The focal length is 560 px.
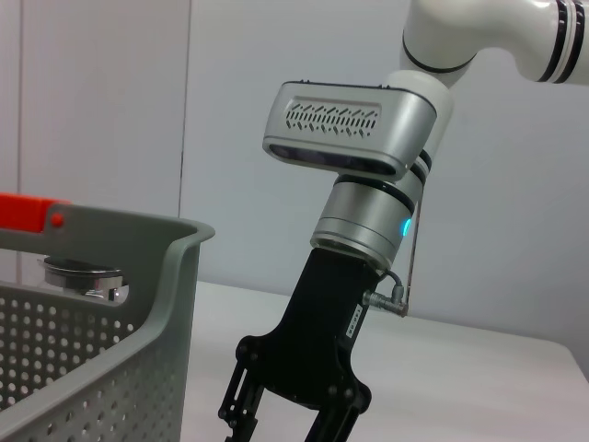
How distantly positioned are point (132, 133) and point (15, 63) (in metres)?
0.228

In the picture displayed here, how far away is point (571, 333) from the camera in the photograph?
0.792 m

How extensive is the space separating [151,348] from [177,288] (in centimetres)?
3.1

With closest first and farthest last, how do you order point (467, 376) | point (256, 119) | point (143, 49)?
point (467, 376) < point (143, 49) < point (256, 119)

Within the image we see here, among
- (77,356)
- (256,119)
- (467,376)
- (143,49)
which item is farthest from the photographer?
(256,119)

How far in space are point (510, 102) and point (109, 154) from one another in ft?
1.752

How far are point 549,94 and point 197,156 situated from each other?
1.715ft

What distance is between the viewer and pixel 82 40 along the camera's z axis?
0.630 m

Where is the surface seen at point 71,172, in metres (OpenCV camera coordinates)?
(-0.247, -0.060, 0.640)

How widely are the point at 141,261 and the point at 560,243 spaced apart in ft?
2.067

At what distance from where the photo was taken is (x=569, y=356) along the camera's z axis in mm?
737

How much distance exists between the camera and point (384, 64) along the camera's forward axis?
31.61 inches

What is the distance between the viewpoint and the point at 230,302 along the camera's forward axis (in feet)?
2.720

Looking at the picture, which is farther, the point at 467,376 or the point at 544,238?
the point at 544,238

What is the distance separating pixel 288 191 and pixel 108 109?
29.9 centimetres

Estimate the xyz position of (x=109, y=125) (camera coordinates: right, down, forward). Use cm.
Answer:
(-22.4, -12.4, 70.1)

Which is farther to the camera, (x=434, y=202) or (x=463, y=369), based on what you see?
(x=434, y=202)

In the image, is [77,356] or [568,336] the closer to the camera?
[77,356]

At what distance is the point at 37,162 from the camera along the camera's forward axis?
1.912 feet

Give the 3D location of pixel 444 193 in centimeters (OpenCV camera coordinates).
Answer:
(22.1, -4.5, 80.3)

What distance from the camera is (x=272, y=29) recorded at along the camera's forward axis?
846 millimetres

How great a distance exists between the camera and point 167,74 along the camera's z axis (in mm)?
832

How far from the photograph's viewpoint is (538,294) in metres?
0.795
